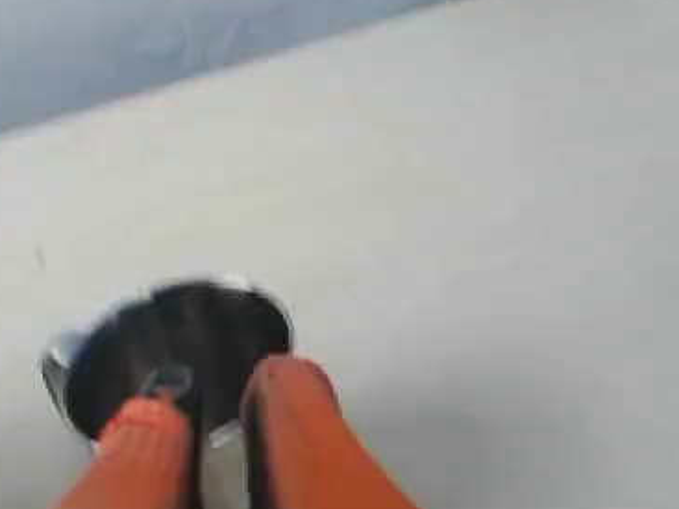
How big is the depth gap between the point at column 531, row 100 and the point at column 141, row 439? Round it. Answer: It's 47 centimetres farther away.
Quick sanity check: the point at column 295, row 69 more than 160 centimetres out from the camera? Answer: No
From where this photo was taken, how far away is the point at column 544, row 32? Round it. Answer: 63 centimetres.
